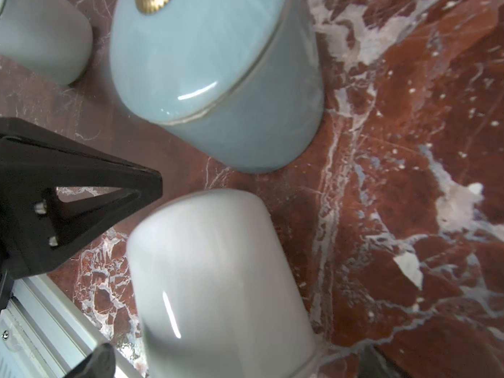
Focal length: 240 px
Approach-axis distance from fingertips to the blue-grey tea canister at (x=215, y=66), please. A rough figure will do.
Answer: 1 in
